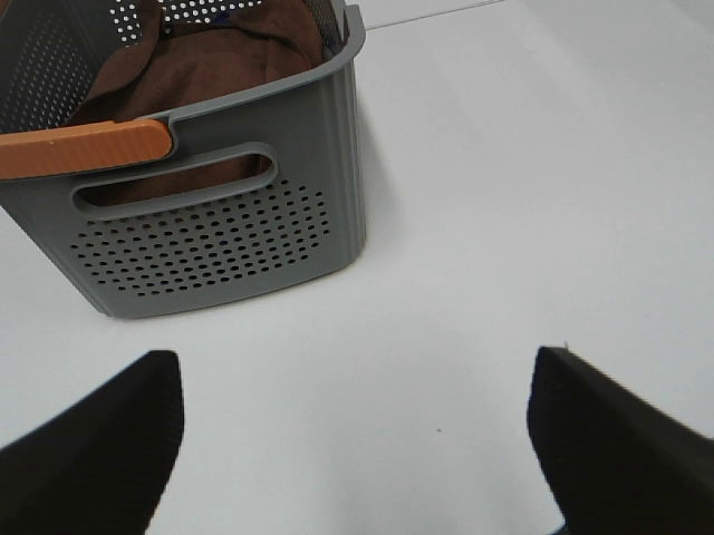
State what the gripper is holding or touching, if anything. The gripper isn't holding or touching anything.
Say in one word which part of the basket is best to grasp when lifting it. Handle
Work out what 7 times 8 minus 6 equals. 50
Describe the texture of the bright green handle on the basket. The handle is orange, and looks smooth.
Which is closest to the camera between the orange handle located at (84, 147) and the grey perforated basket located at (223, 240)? The orange handle
